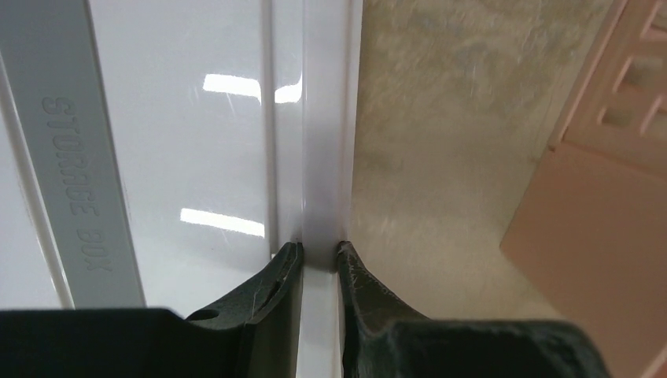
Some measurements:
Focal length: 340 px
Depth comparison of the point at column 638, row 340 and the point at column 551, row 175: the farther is the point at column 551, row 175.
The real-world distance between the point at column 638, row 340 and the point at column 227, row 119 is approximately 17 centimetres.
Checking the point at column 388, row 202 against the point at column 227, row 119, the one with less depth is the point at column 227, row 119.
